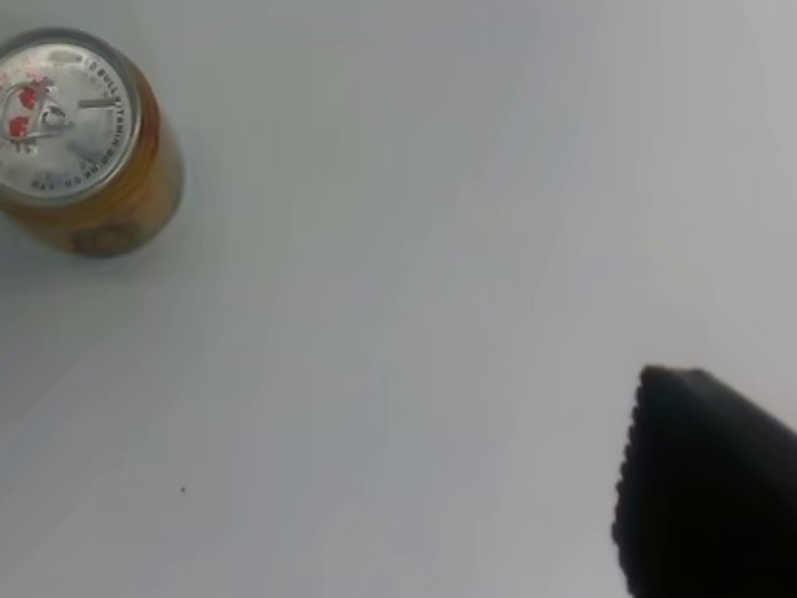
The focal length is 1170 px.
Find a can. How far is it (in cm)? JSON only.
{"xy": [72, 149], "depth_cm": 37.1}
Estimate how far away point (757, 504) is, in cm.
9.6
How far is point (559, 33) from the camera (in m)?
0.458
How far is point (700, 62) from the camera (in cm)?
45.0
